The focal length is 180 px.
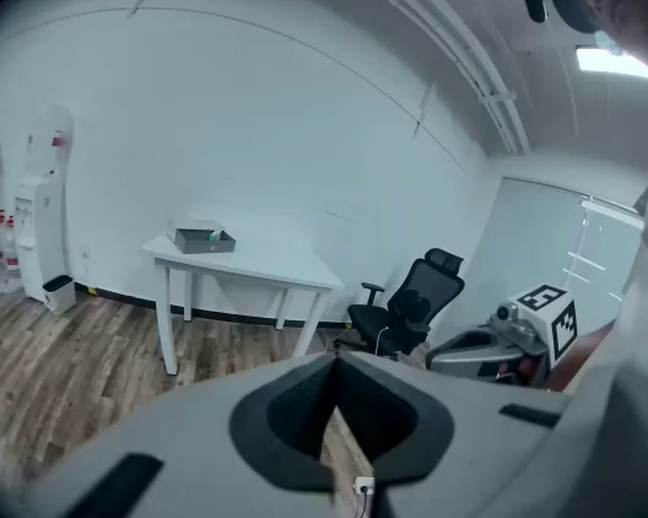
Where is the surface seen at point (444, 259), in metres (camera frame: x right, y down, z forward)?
(0.974, 0.000, 1.329)

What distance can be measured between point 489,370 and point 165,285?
3.086ft

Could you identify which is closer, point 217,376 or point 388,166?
point 217,376

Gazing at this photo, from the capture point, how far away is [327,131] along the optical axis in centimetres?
110.9

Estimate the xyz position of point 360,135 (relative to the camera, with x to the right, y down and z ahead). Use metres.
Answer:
(0.254, -0.894, 1.186)

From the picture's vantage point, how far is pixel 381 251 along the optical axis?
64.00 inches

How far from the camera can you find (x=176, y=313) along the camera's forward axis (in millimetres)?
1174

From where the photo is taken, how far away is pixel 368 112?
1133 millimetres

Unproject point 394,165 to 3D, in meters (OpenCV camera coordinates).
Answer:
(0.567, -0.770, 1.360)

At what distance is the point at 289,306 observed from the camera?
4.904 ft

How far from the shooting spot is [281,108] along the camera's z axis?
3.162ft

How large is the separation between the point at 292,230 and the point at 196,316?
99.6 centimetres

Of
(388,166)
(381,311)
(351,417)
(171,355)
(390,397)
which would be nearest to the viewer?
(390,397)

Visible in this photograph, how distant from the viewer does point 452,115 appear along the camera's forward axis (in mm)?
1361

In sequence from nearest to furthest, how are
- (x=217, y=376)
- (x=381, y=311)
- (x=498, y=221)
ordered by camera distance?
(x=217, y=376)
(x=381, y=311)
(x=498, y=221)

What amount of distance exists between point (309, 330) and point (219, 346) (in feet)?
2.246

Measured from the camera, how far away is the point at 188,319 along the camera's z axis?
3.846ft

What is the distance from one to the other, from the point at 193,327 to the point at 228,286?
41.0cm

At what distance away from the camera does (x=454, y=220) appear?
1.857 m

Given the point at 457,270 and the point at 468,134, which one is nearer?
the point at 457,270

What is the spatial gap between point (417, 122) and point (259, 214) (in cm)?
151.3

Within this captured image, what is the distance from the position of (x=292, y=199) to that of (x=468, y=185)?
202.5 cm

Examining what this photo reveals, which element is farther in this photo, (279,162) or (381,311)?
(381,311)
